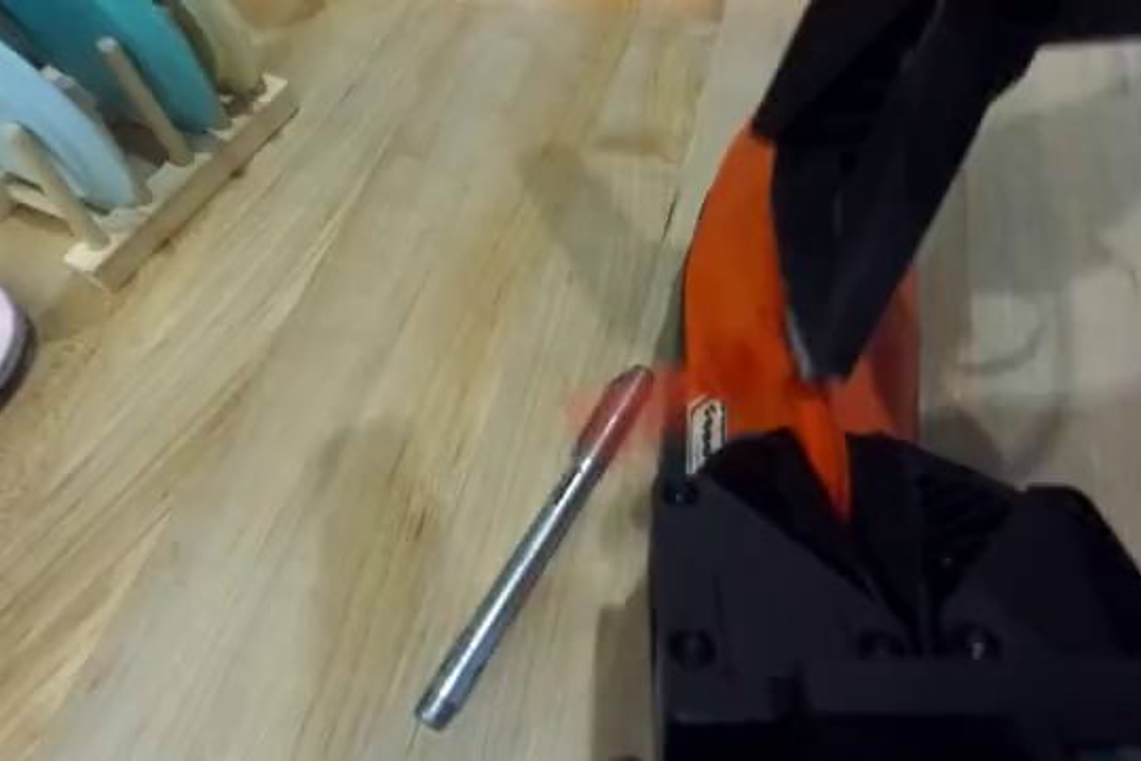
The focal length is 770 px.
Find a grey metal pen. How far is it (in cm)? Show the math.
Location: (611, 421)
Opposite edges: (427, 723), (642, 369)
Apparent size = √((642 − 427)² + (723 − 369)²) = 414 px
Actual size ≈ 14.0 cm
Distance = focal length × actual size / apparent size = 770 × 14.0 / 414 = 26.0 cm
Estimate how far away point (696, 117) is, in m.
0.385
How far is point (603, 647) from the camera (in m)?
0.247
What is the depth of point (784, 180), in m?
0.189
